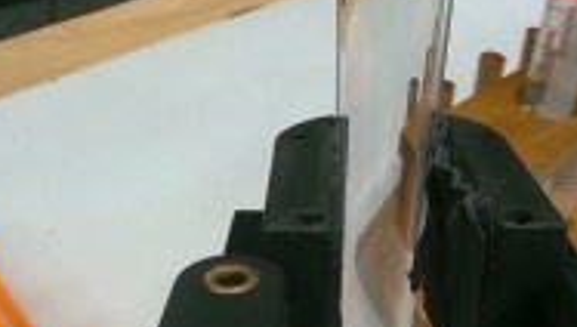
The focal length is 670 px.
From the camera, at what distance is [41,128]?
33.9 centimetres

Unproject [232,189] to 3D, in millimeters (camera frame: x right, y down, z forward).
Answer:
(-25, 12, 304)

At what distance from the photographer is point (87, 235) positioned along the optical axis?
0.282m

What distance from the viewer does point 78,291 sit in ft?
0.851

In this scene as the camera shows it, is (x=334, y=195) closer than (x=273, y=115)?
Yes

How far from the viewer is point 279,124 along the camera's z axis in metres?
0.341

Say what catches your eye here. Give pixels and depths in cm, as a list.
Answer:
- blue-capped test tube [393,137]: 7.5 cm

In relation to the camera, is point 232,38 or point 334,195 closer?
point 334,195

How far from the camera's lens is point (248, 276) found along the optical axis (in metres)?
0.074

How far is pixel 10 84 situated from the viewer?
1.326 feet

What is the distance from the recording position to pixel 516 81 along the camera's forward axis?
21.6 cm

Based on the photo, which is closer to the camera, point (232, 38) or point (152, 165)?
point (152, 165)

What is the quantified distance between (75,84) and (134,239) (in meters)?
0.126

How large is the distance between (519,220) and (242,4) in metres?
0.433

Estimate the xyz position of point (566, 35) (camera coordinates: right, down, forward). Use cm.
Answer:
(8.2, -3.8, 19.2)

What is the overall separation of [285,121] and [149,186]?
79 mm

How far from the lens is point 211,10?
0.481m
